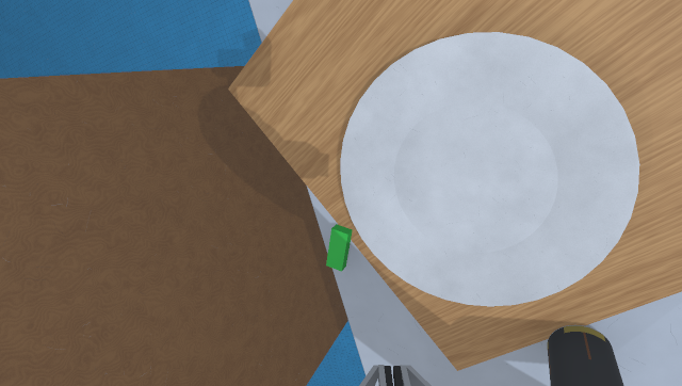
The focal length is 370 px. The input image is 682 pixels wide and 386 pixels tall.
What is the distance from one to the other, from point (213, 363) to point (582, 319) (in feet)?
1.983

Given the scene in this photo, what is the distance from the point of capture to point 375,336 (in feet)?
1.429

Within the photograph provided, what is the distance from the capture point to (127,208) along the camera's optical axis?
1.903 feet

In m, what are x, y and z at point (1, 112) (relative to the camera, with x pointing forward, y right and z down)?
(0.467, -0.405, -0.096)

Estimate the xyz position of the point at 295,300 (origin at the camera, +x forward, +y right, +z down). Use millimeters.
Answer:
(900, -108, 262)

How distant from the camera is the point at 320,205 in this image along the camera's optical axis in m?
0.405

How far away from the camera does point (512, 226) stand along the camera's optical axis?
1.035 ft

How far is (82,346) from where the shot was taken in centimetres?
50.5

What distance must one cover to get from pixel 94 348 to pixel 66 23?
146.6 centimetres

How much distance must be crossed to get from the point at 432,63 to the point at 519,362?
308 millimetres

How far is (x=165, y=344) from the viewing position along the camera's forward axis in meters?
0.603

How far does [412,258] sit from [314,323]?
669 mm

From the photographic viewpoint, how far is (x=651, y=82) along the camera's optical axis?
244 mm

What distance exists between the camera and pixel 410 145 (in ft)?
1.086
